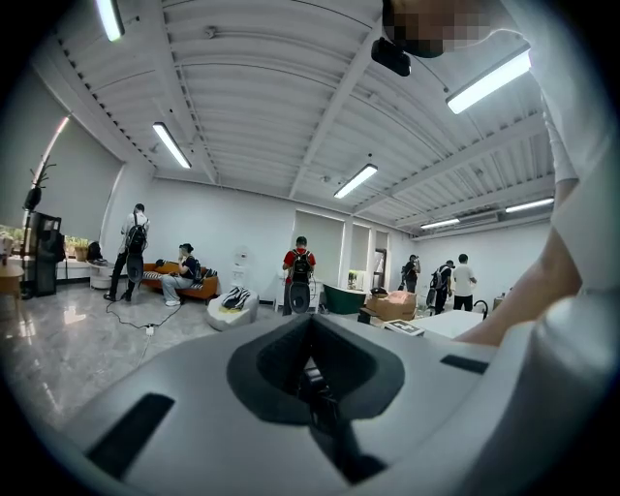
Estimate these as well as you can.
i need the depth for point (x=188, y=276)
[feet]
7.3 feet.
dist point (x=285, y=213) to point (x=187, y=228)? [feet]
7.9 feet.
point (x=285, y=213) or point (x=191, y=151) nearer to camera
Point (x=191, y=151).
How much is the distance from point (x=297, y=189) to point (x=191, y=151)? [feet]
7.8 feet.
